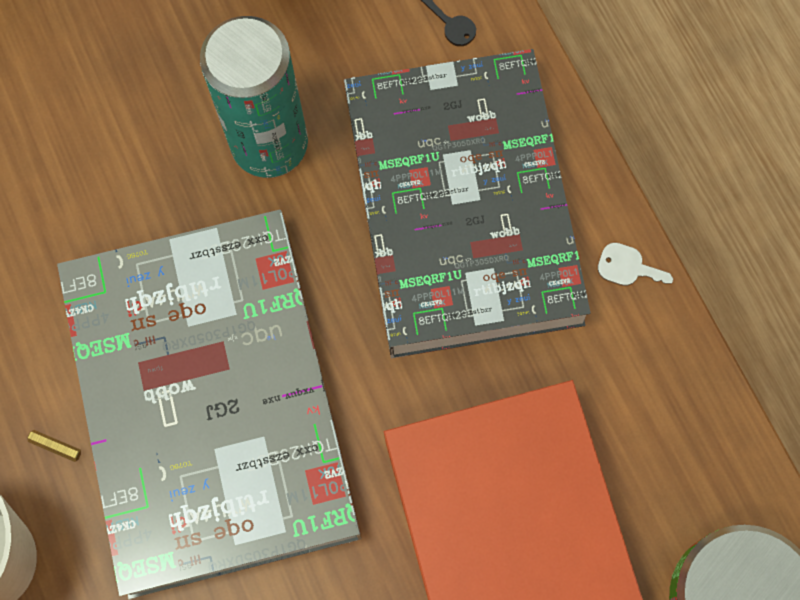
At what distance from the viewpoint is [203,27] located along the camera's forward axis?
36.95 inches

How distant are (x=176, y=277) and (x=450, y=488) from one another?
0.22m

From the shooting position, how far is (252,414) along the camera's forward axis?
831 millimetres

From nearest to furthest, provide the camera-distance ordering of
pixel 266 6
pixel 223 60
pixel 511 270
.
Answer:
1. pixel 223 60
2. pixel 511 270
3. pixel 266 6

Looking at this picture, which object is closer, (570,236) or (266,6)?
(570,236)

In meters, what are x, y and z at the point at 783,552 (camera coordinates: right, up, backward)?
(0.227, -0.150, -0.792)

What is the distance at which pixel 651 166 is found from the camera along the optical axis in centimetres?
157.6

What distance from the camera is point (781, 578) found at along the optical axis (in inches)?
31.00

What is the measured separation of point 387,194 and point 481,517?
0.716 ft

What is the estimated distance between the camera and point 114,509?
81.5 centimetres

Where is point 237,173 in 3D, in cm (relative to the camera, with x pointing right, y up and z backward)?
(-11.0, 8.6, -90.6)

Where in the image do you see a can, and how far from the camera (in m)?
(255, 95), 0.780 m

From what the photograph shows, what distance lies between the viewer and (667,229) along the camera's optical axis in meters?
1.55

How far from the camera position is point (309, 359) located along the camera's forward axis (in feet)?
2.76

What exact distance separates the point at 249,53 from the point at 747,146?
942 millimetres

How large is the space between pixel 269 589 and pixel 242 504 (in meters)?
0.06

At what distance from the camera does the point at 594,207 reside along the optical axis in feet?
2.93

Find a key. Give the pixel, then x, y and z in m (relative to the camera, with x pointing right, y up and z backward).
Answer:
(627, 266), at (0.150, 0.022, -0.878)

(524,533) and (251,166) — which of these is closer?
(524,533)
